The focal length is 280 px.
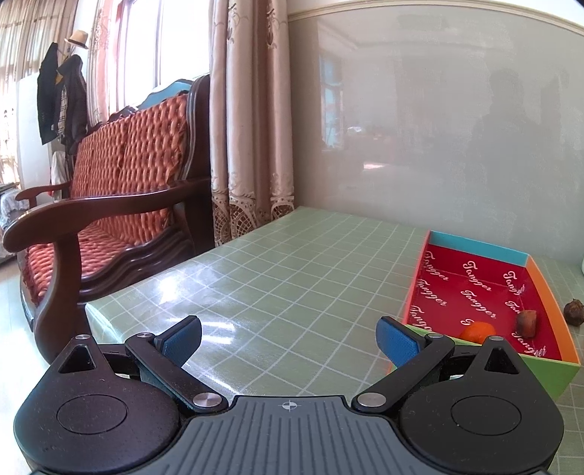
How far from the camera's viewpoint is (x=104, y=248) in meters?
0.798

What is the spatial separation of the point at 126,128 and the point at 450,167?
1.123m

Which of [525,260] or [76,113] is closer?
[525,260]

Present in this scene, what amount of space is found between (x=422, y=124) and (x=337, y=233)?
0.967ft

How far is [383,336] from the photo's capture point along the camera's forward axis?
12.1 centimetres

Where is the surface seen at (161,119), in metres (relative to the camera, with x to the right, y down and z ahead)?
(-0.408, -0.376, 0.758)

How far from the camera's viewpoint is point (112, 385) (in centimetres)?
5.5

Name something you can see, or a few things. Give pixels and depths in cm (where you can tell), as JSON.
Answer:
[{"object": "small orange fruit", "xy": [477, 330], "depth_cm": 18.7}, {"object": "dark wrinkled fruit", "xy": [575, 311]}, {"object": "green checked counter", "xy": [290, 277], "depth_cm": 34.7}, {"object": "little brown fruit", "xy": [527, 322]}, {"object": "orange quilted cushion", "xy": [110, 169], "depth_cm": 99.7}]

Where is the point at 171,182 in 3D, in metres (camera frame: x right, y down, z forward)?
(-0.334, -0.157, 0.716)

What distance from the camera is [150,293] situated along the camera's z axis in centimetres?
30.2

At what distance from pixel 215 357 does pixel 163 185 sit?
60.9 cm

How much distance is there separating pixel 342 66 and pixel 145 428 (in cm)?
68.6

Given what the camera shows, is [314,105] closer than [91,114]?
Yes

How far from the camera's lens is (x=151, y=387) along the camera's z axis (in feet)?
0.192

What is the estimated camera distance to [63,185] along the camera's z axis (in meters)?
1.475

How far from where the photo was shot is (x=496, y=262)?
0.308 metres

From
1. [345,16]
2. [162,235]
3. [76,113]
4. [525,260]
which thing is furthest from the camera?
[76,113]

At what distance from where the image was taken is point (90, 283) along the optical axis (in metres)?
0.507
